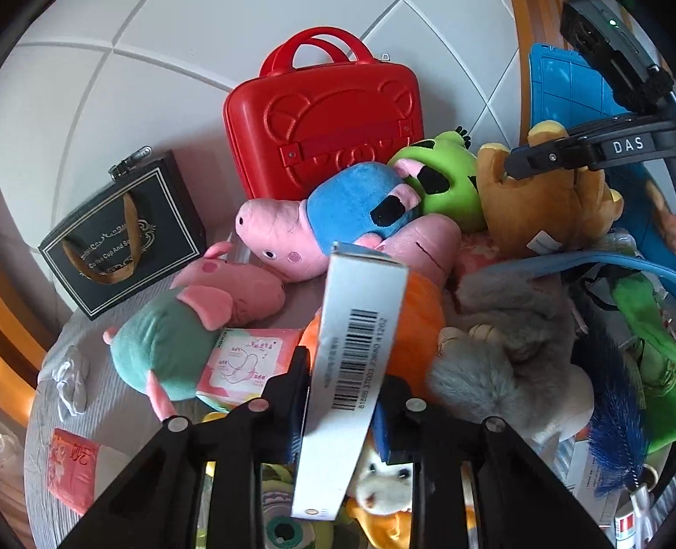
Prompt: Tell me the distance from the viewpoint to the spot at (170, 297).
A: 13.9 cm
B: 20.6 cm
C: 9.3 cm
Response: B

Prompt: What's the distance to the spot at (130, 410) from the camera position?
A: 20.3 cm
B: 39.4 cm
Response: A

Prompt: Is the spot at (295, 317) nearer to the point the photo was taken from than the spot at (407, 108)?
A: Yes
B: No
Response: A

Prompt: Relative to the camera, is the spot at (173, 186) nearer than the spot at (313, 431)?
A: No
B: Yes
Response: A

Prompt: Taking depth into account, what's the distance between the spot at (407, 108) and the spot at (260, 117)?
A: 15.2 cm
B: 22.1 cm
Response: B

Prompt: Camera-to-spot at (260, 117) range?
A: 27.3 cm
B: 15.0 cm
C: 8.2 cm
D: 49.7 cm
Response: A

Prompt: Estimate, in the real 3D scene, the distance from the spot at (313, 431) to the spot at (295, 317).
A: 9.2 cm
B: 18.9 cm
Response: B

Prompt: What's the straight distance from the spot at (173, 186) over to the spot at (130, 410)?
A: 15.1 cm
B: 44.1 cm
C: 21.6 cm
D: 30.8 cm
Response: D

